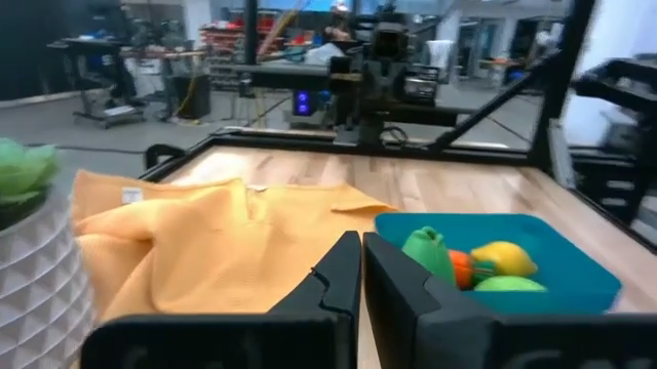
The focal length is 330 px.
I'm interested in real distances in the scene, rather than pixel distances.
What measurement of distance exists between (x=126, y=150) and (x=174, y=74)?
1.256 meters

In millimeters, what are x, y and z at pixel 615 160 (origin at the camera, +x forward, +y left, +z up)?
(733, -634, 62)

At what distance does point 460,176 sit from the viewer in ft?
2.197

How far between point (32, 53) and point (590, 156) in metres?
4.896

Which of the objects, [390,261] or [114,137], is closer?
[390,261]

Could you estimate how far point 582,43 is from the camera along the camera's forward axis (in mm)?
599

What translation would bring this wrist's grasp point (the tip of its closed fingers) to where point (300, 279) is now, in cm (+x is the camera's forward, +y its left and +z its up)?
(22.1, 4.1, -7.2)

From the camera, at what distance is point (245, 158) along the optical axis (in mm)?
710

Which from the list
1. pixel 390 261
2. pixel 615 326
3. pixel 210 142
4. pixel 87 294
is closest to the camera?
pixel 615 326

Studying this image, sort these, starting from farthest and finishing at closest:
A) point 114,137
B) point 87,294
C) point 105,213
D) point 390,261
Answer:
point 114,137 > point 105,213 > point 87,294 > point 390,261

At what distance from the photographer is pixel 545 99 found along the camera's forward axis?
66.2 centimetres

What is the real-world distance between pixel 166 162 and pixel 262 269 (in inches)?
15.98

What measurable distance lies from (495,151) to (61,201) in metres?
0.789

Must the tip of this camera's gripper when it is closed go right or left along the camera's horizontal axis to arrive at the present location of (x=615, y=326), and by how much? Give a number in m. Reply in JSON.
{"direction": "right", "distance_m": 0.020}

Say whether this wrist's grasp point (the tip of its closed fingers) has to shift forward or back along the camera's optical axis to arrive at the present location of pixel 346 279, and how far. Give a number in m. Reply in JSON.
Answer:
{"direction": "back", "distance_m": 0.038}

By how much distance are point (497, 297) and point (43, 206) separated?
0.331 meters

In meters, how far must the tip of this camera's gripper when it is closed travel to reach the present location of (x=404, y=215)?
0.275

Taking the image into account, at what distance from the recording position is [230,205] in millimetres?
455

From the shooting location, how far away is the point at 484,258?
1.055 ft

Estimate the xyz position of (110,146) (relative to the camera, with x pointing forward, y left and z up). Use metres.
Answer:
(2.891, 1.939, 0.370)

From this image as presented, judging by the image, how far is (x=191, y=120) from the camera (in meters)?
3.673

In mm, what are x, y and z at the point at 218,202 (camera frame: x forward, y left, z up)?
(442, 151, -19)

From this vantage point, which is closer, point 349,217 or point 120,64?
point 349,217

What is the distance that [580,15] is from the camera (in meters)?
0.583

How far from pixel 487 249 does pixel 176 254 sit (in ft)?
1.025

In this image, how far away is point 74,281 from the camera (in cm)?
23.3

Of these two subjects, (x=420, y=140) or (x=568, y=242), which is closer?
(x=568, y=242)
